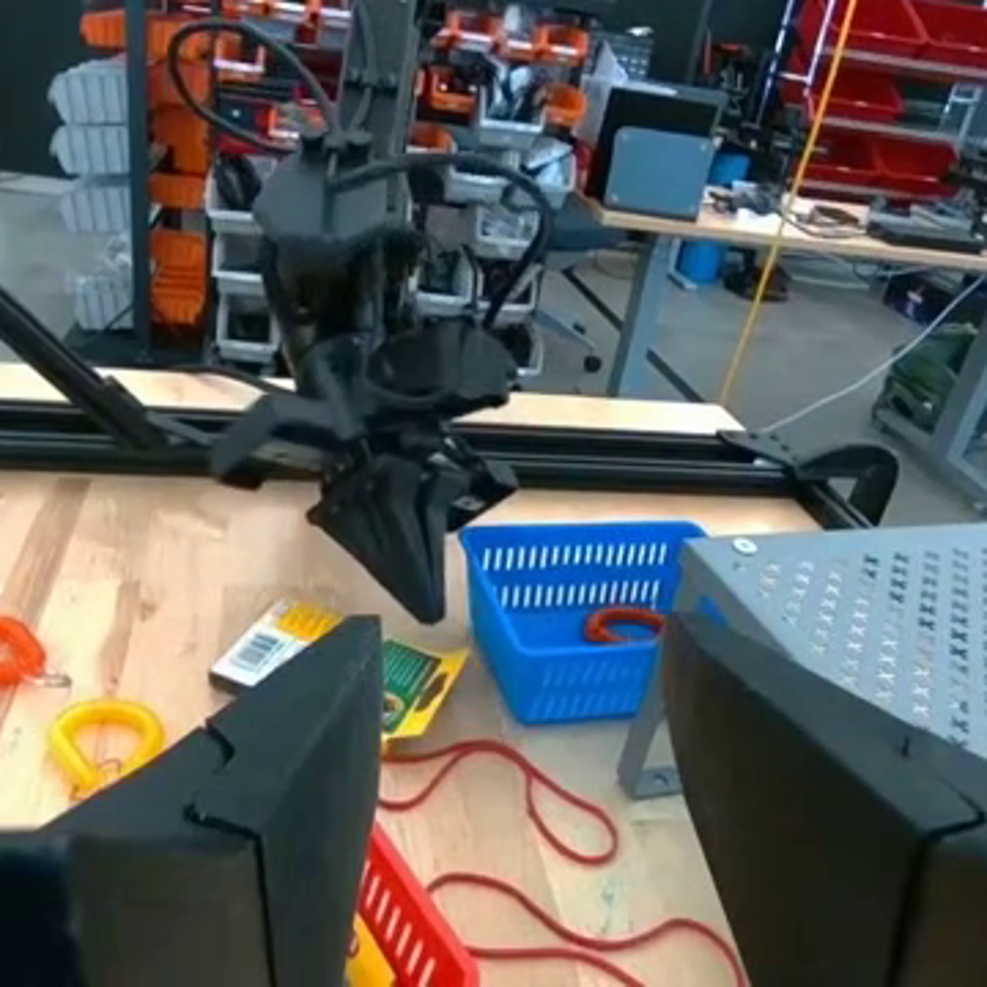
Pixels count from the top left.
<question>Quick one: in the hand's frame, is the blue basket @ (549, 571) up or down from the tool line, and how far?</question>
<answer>down by 16.8 cm</answer>
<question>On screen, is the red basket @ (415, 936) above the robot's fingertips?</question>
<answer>no</answer>
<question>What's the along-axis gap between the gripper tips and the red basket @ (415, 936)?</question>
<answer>about 11.8 cm</answer>
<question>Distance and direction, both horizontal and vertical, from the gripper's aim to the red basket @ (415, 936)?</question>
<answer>left by 1.7 cm, then down by 17.4 cm</answer>
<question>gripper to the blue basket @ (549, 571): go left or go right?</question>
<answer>right</answer>
